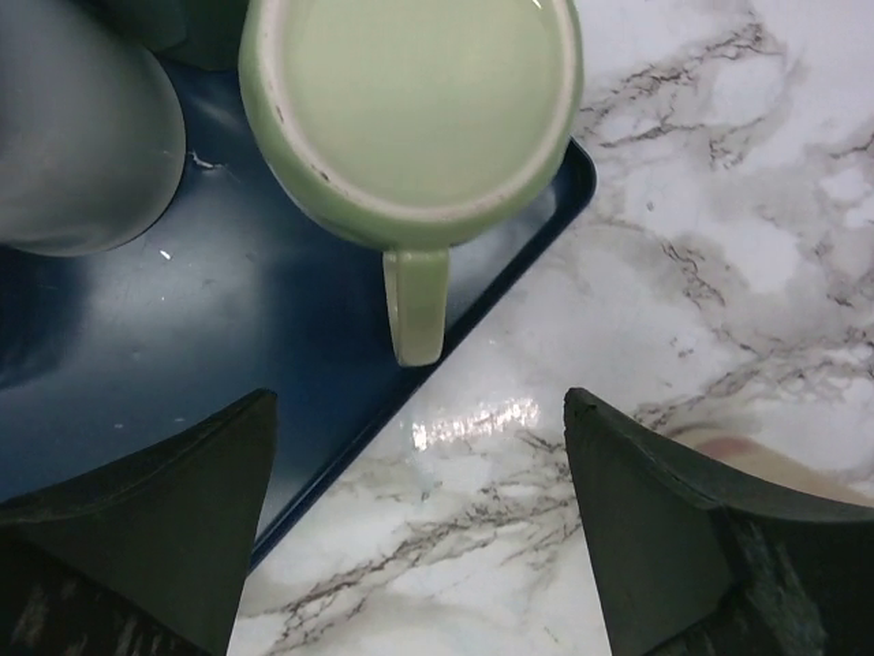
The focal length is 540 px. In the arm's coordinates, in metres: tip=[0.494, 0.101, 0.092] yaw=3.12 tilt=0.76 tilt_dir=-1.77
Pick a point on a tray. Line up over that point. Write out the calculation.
Tray: pixel (129, 342)
Where the gripper would land: (395, 357)
Error right in the picture ≈ -0.100 m
Error up in the picture ≈ 0.010 m
Picture right, in the arm's axes = (cos(yaw), sin(yaw)) = (cos(3.12), sin(3.12)) = (-1.000, 0.022)
Picture up, in the arm's axes = (-sin(yaw), cos(yaw)) = (-0.022, -1.000)
Move = error right × picture right + error up × picture up = -0.100 × (-1.000, 0.022) + 0.010 × (-0.022, -1.000) = (0.100, -0.012) m
Goal = tip + move = (0.494, 0.101) + (0.100, -0.012) = (0.594, 0.089) m
Distance to move = √(0.100² + (-0.012)²) = 0.101 m
Lined up before the move (within 0.02 m)? 0.101 ≥ 0.02, so no
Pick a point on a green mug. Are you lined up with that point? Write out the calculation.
Green mug: pixel (411, 119)
Where the gripper would land: (395, 357)
Error right in the picture ≈ -0.003 m
Error up in the picture ≈ 0.071 m
Picture right, in the arm's axes = (cos(yaw), sin(yaw)) = (cos(3.12), sin(3.12)) = (-1.000, 0.022)
Picture up, in the arm's axes = (-sin(yaw), cos(yaw)) = (-0.022, -1.000)
Move = error right × picture right + error up × picture up = -0.003 × (-1.000, 0.022) + 0.071 × (-0.022, -1.000) = (0.001, -0.071) m
Goal = tip + move = (0.494, 0.101) + (0.001, -0.071) = (0.495, 0.030) m
Distance to move = √(0.001² + (-0.071)²) = 0.071 m
Lined up (within 0.02 m)? 0.071 ≥ 0.02, so no
